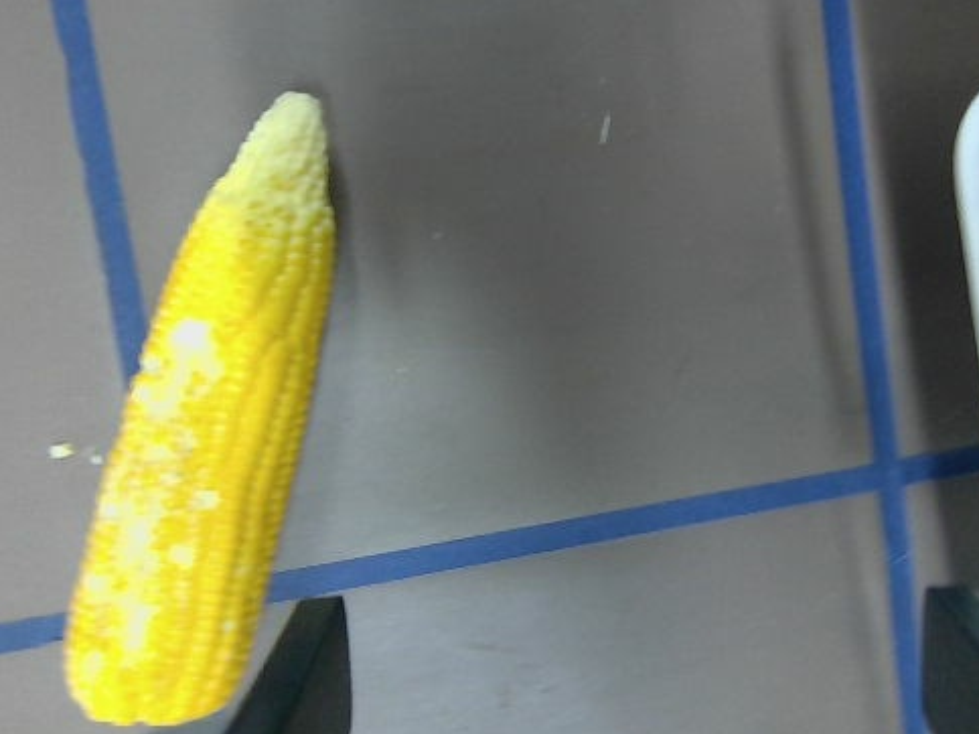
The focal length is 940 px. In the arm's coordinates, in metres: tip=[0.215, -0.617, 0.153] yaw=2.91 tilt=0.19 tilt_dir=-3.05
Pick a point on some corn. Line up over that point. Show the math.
Corn: at (215, 455)
Spot straight below the gripper: (512, 424)
Error right in the picture ≈ -0.087 m
Error up in the picture ≈ 0.006 m (as if seen from straight overhead; perspective puts the point's pixel below the landing spot)
Picture right, in the arm's axes = (cos(yaw), sin(yaw)) = (cos(2.91), sin(2.91)) = (-0.973, 0.230)
Picture up, in the arm's axes = (-sin(yaw), cos(yaw)) = (-0.230, -0.973)
Move = error right × picture right + error up × picture up = -0.087 × (-0.973, 0.230) + 0.006 × (-0.230, -0.973) = (0.083, -0.026) m
Target = tip + move = (0.215, -0.617) + (0.083, -0.026) = (0.298, -0.643) m
Length of the move = √(0.083² + (-0.026)²) = 0.087 m
Lined up before moving (within 0.02 m)? 0.087 ≥ 0.02, so no
